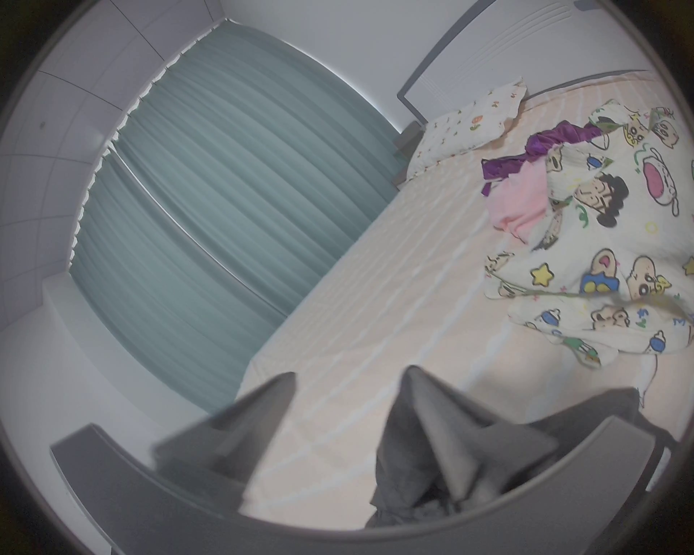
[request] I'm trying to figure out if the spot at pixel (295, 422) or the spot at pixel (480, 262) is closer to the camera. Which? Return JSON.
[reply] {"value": "spot at pixel (480, 262)"}
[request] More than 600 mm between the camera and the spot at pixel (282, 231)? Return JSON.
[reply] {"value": true}
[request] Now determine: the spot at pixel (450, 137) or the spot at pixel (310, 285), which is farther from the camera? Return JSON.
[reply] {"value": "spot at pixel (310, 285)"}
